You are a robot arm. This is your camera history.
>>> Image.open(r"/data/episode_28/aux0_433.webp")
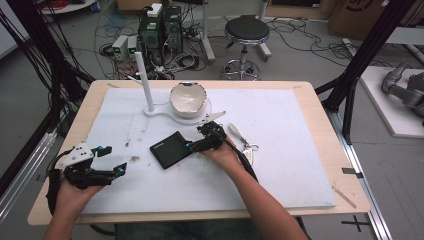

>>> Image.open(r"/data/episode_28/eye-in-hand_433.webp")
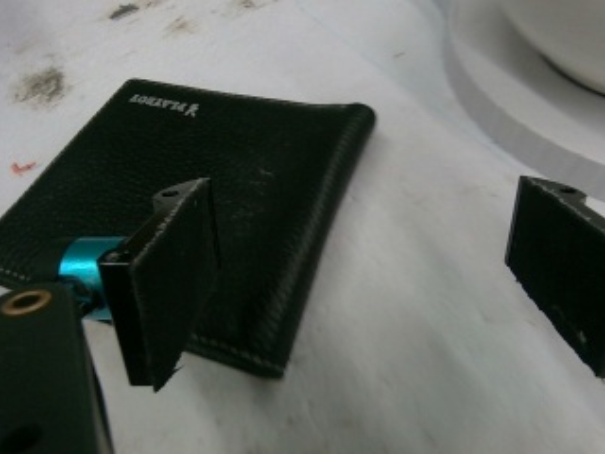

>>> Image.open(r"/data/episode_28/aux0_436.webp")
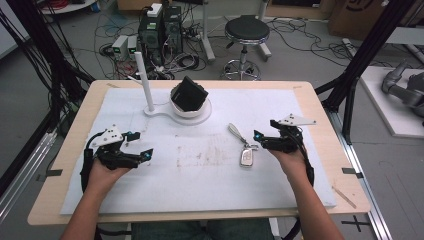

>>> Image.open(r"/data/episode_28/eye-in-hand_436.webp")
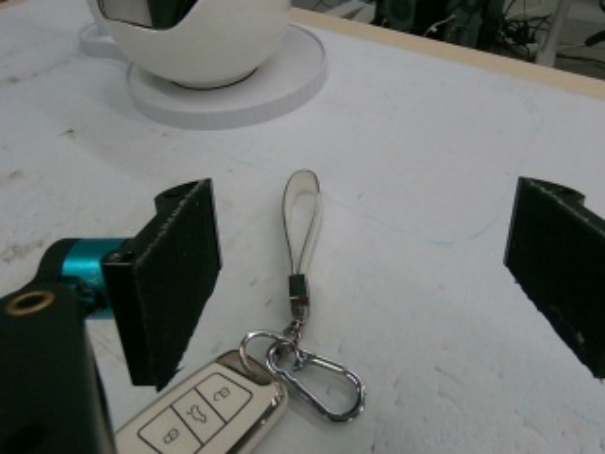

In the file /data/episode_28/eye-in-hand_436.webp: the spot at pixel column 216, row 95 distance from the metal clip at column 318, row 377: 22.5 centimetres
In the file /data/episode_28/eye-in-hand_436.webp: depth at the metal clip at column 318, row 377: 17.4 centimetres
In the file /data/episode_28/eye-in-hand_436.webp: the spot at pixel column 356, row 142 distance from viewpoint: 28.3 centimetres
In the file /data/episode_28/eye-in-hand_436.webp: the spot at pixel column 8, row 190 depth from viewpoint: 27.5 centimetres
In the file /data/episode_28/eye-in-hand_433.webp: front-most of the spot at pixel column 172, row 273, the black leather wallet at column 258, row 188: the spot at pixel column 172, row 273
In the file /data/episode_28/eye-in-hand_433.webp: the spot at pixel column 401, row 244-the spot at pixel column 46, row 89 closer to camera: the spot at pixel column 401, row 244
